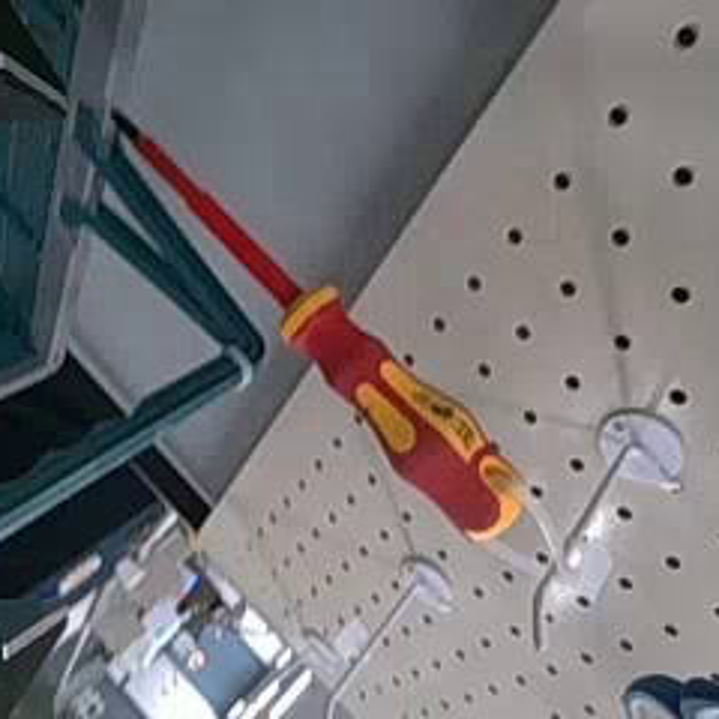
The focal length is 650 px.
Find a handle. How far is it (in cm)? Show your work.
Location: (438, 450)
Opposite edges: (295, 304), (513, 522)
Apparent size = sqrt((513 - 295)^2 + (522 - 304)^2) = 308 px
Physical size ≈ 9.8 cm
Depth = focal length * physical size / apparent size = 650 * 9.8 / 308 = 20.7 cm
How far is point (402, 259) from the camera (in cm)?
28.9
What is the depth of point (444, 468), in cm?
20.0
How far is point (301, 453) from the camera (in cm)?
40.3
